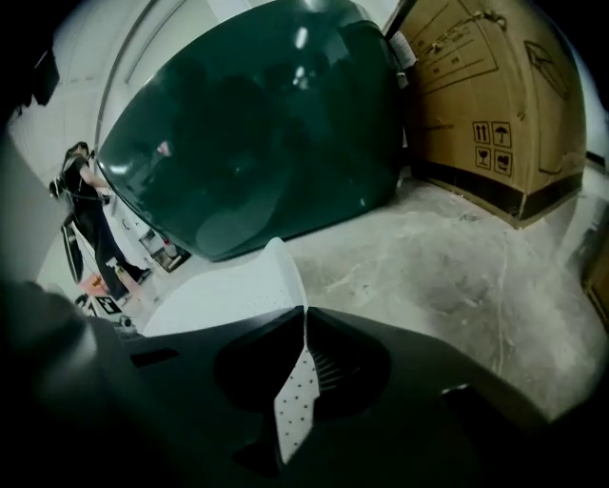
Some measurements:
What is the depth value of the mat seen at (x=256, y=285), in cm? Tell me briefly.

The distance between the lens and the mat seen at (x=256, y=285) is 26.1 cm.

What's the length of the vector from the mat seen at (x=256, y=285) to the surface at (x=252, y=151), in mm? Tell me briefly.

The distance separating the mat seen at (x=256, y=285) and the surface at (x=252, y=151) is roughly 271 mm.

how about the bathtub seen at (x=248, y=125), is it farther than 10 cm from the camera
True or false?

True.

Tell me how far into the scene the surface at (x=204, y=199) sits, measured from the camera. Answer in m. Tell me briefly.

Looking through the camera, the surface at (x=204, y=199) is about 0.316 m away.

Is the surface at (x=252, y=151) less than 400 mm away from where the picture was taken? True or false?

True.

